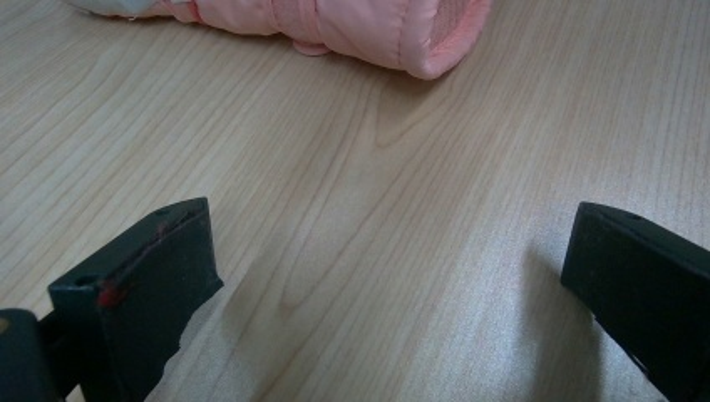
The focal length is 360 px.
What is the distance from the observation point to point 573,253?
83 millimetres

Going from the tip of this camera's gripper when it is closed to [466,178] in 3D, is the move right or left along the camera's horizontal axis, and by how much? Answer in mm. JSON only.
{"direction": "right", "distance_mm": 25}

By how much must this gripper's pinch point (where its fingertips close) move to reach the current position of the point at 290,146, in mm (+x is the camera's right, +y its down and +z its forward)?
(-32, -26, 11)

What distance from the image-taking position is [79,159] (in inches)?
5.13

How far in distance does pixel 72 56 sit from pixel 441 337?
188 millimetres

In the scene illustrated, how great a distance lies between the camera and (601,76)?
0.127 m

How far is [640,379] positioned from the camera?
0.278 ft

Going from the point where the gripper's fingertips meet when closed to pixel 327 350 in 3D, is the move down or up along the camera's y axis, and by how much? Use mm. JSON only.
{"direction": "down", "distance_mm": 31}

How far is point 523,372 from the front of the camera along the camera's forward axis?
8.7 cm

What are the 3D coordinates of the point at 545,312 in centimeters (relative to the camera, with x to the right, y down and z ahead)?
(4.9, 2.9, 9.3)

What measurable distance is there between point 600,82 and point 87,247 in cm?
17.9

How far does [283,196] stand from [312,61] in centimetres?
6.1

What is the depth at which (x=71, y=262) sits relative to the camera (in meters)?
0.111

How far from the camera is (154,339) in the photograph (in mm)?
66

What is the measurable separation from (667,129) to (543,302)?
0.073 m

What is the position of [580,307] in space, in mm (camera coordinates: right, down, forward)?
(58, 27, 93)

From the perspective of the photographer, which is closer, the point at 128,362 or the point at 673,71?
the point at 128,362

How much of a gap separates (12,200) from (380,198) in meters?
0.127

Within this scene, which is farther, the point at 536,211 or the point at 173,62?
the point at 173,62

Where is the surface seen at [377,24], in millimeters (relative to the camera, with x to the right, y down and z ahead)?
(7, -54, 110)

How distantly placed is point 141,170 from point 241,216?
0.044 m

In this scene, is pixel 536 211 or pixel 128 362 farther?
pixel 536 211

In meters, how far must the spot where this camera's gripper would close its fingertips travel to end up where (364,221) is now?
0.008

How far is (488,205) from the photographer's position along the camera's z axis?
10.8cm

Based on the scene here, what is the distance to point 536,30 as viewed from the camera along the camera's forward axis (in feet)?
0.460

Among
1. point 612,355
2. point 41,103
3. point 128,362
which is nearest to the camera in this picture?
point 128,362

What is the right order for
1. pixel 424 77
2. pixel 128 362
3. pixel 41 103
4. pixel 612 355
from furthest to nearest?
1. pixel 41 103
2. pixel 424 77
3. pixel 612 355
4. pixel 128 362
